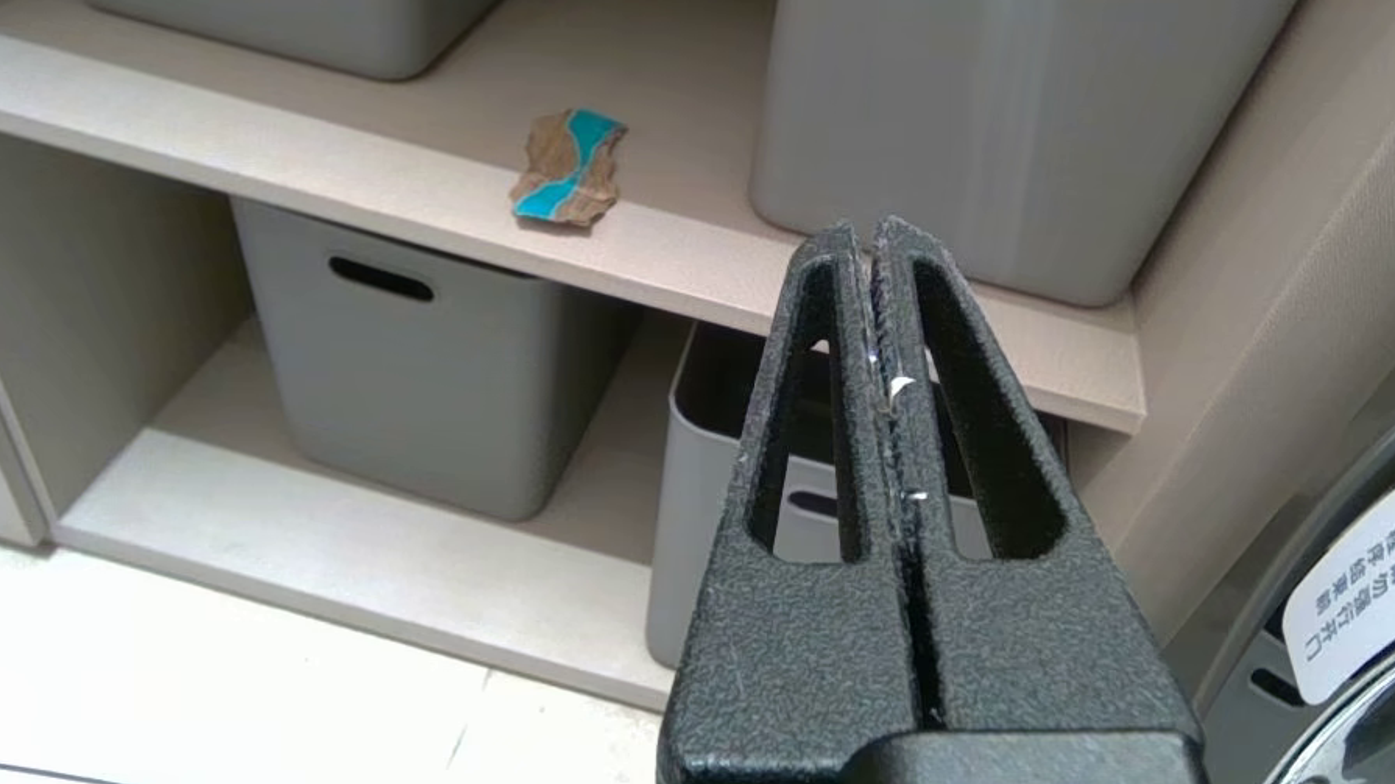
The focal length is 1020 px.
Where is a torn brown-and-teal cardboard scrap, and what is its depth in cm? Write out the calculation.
Location: (569, 169)
Edge pixels: (526, 164), (616, 175)
Span in the image = √((616 - 526)² + (175 - 164)²) = 91 px
Physical span ≈ 5.4 cm
Distance = focal length × physical span / span in the image = 1020 × 5.4 / 91 = 60.5 cm
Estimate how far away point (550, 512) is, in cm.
92.1
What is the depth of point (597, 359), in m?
0.91
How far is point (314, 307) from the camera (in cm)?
76.7
